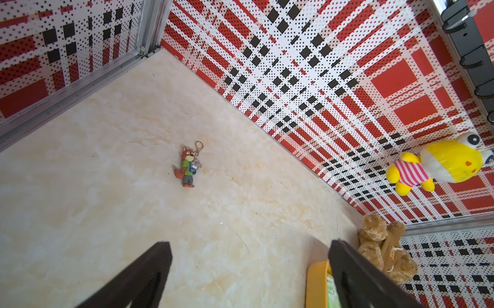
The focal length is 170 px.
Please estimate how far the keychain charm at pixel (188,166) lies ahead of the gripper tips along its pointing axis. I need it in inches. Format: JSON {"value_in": 9.4}
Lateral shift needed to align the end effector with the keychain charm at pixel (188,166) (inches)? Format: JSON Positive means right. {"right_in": -4.9}
